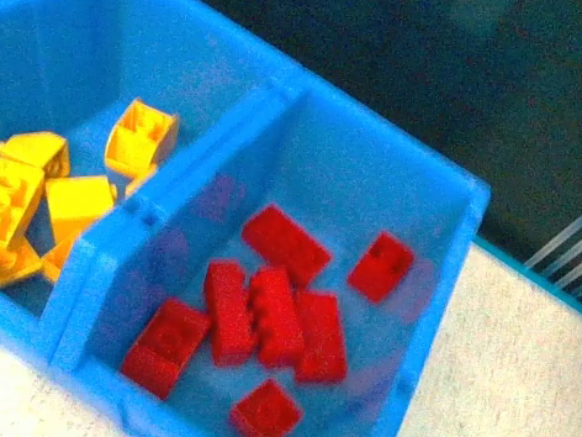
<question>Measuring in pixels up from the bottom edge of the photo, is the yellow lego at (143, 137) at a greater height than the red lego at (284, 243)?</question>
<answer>yes</answer>
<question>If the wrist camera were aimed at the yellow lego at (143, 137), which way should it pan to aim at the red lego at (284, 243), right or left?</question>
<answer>right</answer>
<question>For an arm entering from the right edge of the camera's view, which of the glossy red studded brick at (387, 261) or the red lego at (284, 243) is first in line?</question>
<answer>the glossy red studded brick</answer>
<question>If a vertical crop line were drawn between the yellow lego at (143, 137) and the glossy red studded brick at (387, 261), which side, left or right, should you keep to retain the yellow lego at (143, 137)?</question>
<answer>left</answer>
